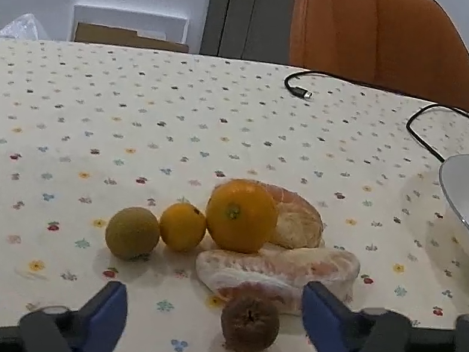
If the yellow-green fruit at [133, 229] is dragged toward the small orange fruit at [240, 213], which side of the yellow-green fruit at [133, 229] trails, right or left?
Left
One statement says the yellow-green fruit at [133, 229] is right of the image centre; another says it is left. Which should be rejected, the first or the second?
The first
